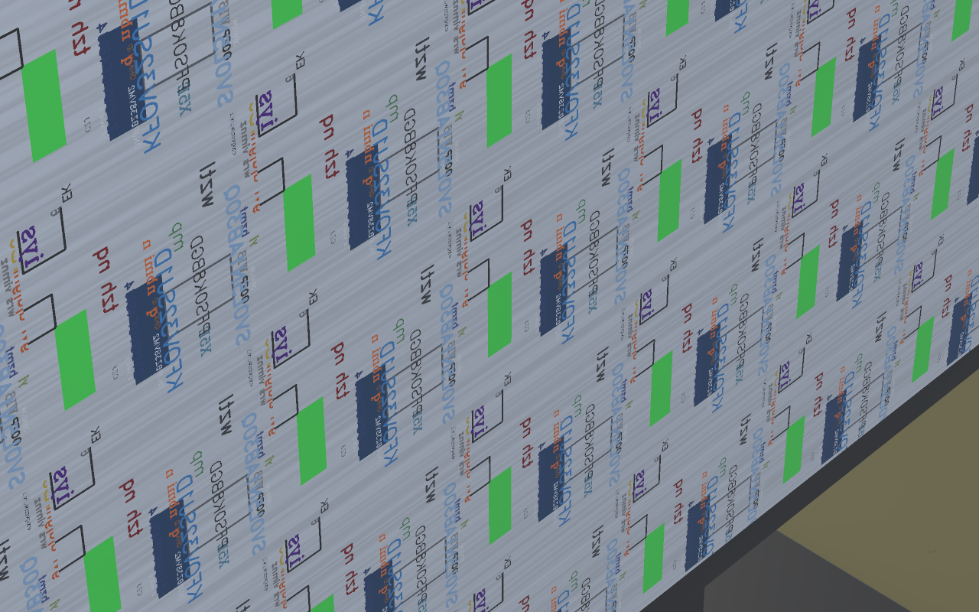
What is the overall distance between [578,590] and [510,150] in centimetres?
14.7

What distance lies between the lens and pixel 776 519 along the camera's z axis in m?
0.768

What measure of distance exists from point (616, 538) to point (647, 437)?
28mm

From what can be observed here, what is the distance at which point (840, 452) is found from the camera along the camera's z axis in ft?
2.552

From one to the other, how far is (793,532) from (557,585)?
8.32 inches

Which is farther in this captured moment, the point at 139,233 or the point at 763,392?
the point at 763,392

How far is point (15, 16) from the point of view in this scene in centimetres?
47.4

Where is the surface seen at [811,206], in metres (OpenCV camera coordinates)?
(0.079, -0.024, 0.705)

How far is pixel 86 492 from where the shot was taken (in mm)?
543

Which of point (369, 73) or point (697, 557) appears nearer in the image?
point (369, 73)

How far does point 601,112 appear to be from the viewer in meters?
0.617

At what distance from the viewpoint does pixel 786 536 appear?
0.875m

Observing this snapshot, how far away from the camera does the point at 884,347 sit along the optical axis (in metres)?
0.770

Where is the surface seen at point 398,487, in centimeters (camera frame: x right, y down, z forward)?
(-2.0, 3.9, 62.3)

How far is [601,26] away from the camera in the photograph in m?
0.603

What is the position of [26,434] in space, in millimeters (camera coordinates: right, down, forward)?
(-84, 23, 523)

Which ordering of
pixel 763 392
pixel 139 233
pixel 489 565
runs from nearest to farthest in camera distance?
pixel 139 233 < pixel 489 565 < pixel 763 392

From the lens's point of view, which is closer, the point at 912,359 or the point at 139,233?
the point at 139,233

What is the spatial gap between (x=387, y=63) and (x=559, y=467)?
148 millimetres

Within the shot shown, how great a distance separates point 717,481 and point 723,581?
0.133 metres

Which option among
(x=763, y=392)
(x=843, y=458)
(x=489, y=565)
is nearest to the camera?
(x=489, y=565)

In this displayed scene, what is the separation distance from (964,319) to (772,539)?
0.110m

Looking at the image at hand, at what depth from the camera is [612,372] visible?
2.194 feet
